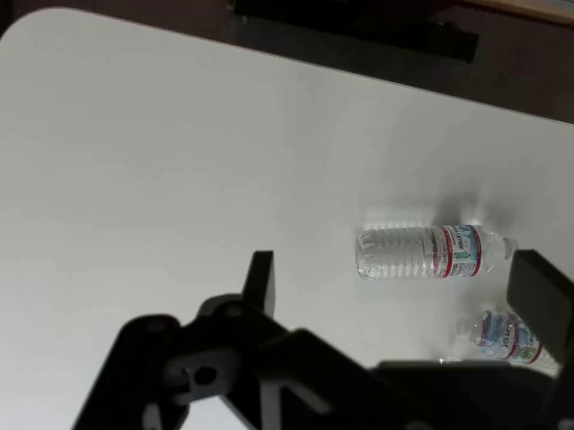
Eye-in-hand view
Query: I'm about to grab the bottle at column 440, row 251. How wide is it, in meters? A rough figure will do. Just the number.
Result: 0.06
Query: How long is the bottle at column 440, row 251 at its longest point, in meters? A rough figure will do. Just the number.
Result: 0.21
